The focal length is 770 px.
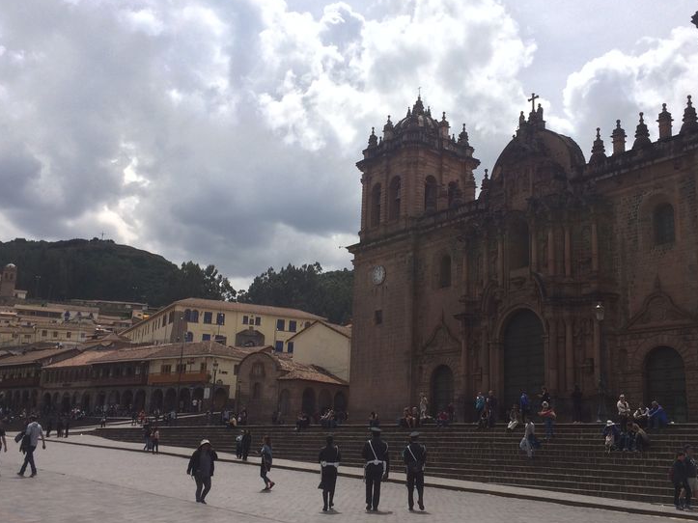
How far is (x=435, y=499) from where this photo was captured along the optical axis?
1629cm

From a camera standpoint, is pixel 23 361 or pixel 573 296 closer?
pixel 573 296

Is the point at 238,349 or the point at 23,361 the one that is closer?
the point at 238,349

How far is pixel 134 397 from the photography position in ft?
190

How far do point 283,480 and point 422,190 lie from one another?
20.9 meters

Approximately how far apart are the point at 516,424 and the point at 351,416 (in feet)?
51.3

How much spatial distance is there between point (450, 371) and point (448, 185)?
10000mm

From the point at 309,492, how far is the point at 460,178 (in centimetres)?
2560

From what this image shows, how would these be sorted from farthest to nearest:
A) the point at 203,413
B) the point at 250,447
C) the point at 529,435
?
the point at 203,413
the point at 250,447
the point at 529,435

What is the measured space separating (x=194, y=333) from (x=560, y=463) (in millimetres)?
52628

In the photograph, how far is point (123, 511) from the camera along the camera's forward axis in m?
12.5

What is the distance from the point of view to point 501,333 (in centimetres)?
3132

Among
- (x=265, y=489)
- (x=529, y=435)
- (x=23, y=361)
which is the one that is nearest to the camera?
(x=265, y=489)

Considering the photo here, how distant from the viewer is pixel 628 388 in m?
26.4

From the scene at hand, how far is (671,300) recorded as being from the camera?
25.7m

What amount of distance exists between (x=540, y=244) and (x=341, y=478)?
1363 cm

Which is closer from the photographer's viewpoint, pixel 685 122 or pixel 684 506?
pixel 684 506

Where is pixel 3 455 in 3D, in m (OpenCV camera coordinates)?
(-11.53, 6.49, 25.91)

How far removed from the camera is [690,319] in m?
25.0

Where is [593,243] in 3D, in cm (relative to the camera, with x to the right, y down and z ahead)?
(918, -67, 2853)

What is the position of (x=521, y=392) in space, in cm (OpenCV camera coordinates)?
(686, 519, 3026)

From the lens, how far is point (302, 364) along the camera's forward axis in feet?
174

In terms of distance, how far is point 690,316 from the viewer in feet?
82.1
